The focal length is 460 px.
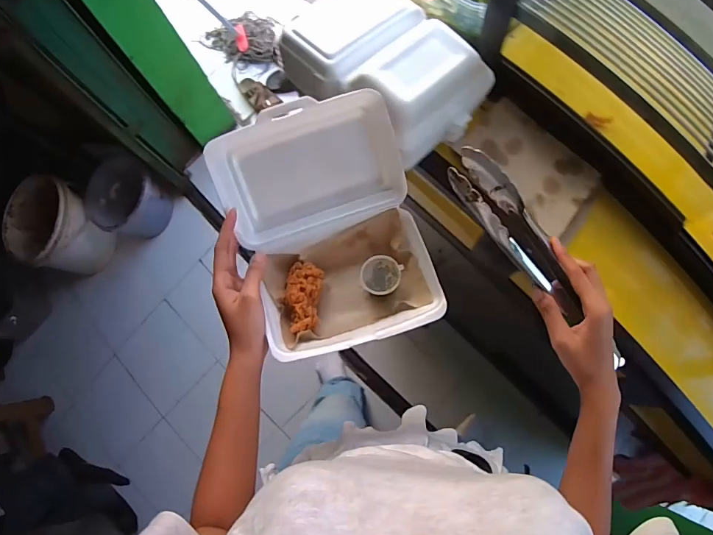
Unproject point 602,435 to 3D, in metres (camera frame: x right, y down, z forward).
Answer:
(0.238, 0.165, 0.373)

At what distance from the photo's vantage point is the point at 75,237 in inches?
49.31

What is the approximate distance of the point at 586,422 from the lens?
0.387 m

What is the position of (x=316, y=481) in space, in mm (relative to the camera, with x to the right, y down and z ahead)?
(-24, 133, 259)

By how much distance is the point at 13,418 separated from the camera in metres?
1.354

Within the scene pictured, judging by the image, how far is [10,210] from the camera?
1219 millimetres

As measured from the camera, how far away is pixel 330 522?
0.759 ft

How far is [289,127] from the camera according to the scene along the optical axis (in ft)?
1.456

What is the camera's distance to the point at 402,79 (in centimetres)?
49.5

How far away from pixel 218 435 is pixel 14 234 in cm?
132.0

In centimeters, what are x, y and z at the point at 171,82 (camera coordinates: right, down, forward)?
(-51.4, -51.0, 111.1)

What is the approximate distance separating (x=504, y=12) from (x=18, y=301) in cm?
169.5

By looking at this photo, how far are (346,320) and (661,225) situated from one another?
0.447 m

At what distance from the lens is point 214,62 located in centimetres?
165.3

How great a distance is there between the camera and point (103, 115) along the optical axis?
3.237 ft

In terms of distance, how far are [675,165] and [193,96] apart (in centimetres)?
125.3

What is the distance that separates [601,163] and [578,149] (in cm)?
4.1

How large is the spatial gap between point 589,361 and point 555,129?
1.140 feet
